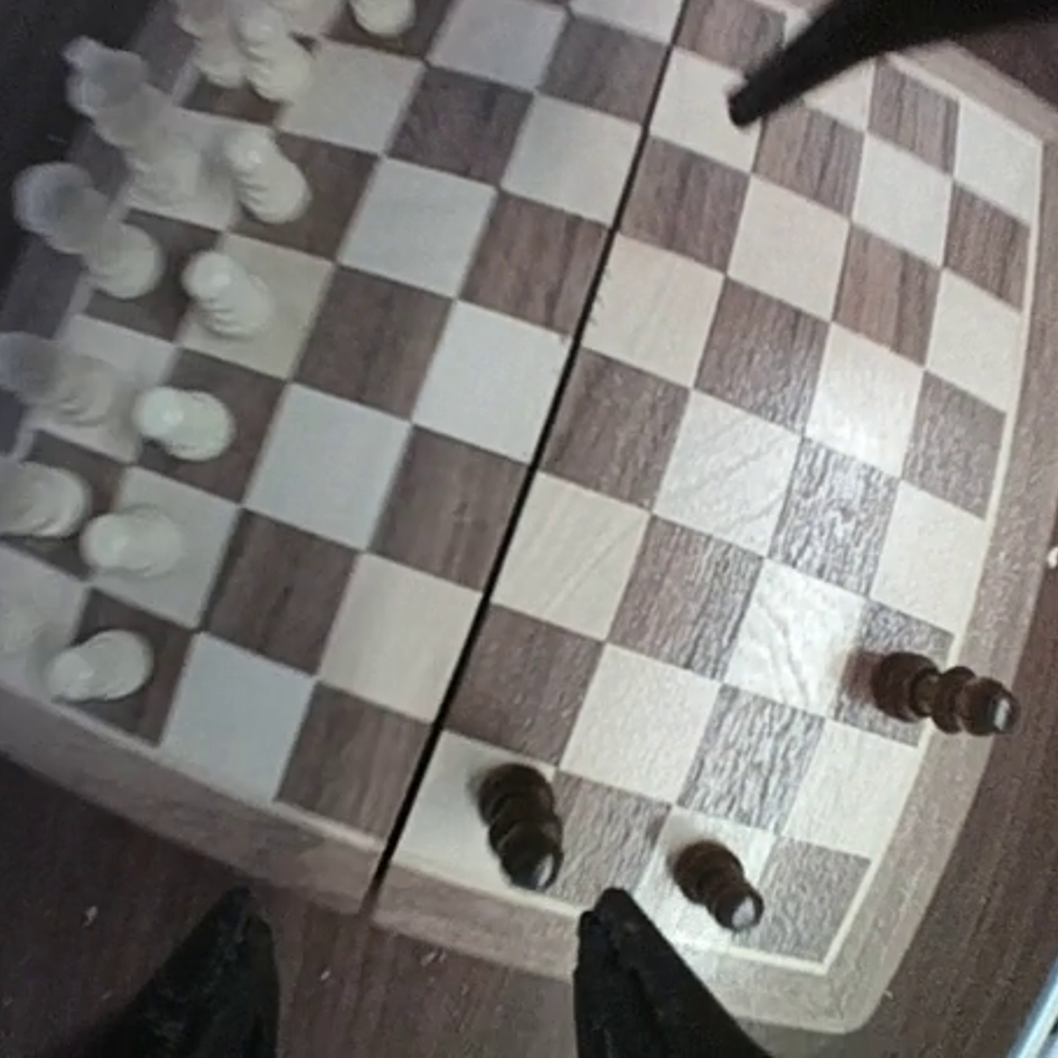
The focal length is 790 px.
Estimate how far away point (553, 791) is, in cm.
16.7
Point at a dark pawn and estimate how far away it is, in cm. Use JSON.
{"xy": [518, 807], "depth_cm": 14.5}
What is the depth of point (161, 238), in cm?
18.1
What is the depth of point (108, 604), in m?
0.176
